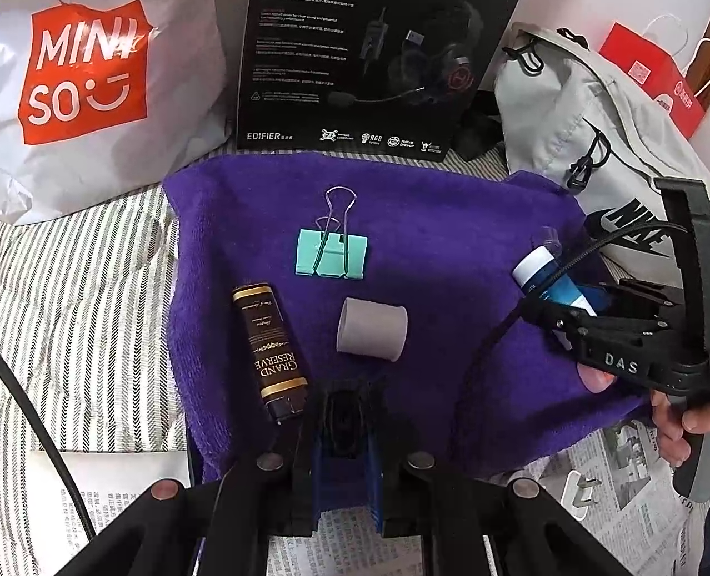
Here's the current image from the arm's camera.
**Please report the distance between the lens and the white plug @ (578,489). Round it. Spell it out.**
Sixteen centimetres.

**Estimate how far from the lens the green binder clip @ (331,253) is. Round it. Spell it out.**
Twenty centimetres.

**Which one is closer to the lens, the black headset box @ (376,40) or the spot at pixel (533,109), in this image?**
The black headset box @ (376,40).

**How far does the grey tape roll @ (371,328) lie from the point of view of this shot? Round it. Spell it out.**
Sixteen centimetres.

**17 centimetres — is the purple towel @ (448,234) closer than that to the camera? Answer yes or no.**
No.

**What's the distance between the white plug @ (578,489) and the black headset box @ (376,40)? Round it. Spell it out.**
Thirty-six centimetres.

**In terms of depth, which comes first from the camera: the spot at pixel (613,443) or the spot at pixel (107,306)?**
The spot at pixel (107,306).

